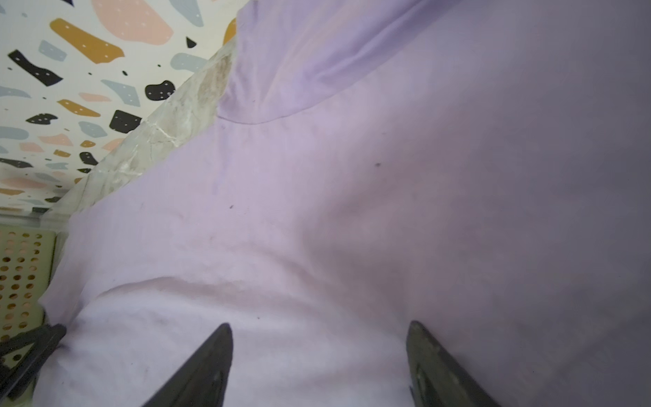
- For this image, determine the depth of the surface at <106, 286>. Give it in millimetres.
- 273 millimeters.
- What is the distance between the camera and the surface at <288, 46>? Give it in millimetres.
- 175 millimeters.
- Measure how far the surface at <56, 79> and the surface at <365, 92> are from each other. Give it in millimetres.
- 381 millimeters.
